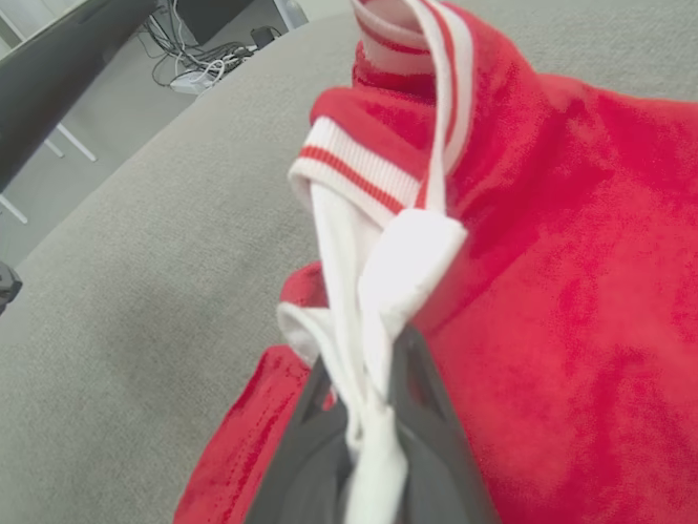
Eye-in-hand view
> what is distance of pixel (246, 28) to the camera
(in centimeters) Roughly is fine.
About 183 centimetres.
> Pixel (5, 1) is it farther from camera than pixel (585, 304)? Yes or no?
Yes.
> how far away is pixel (82, 443) from the camera in this shot
(in centimeters) Roughly is fine.
About 25 centimetres.
> Please report the distance between the lens and pixel (154, 319). (in centimeters) Roughly is fine.
About 28 centimetres.
> how far pixel (585, 304) from pixel (203, 64)
(in centimeters) Roughly is fine.
About 188 centimetres.
> Next, the distance between pixel (154, 319) and pixel (246, 28). (in centimeters) Roughly is fine.
About 178 centimetres.
> Between pixel (5, 1) and pixel (47, 360), what's the distance in centimeters? Roughly is fine.
About 276 centimetres.
